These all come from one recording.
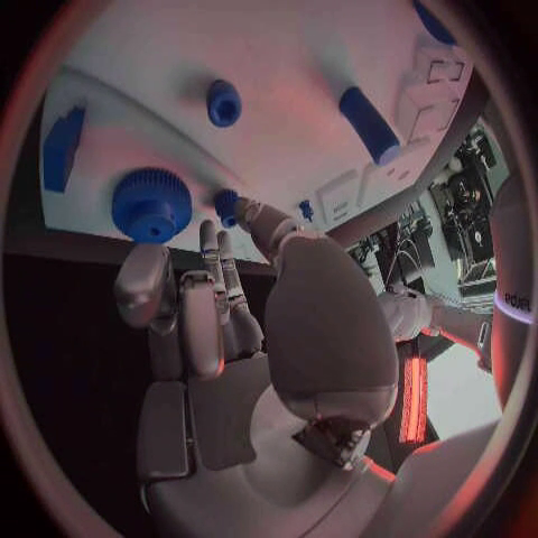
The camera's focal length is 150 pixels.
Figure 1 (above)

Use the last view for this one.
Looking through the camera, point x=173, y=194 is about 8.5cm away.
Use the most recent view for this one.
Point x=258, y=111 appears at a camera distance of 6.3cm.
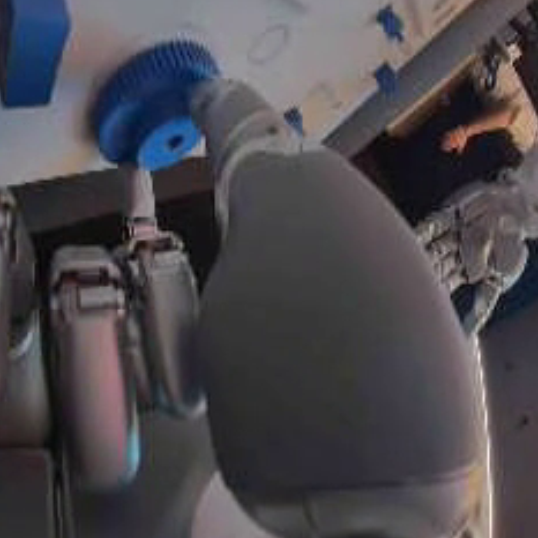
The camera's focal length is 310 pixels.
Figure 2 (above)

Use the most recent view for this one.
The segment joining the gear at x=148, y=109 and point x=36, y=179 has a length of 6.8cm.
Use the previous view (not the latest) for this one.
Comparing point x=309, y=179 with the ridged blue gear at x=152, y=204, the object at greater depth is point x=309, y=179.
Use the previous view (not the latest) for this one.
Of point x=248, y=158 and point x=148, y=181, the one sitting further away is point x=248, y=158.
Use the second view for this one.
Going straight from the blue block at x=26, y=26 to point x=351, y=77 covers 27.1cm.
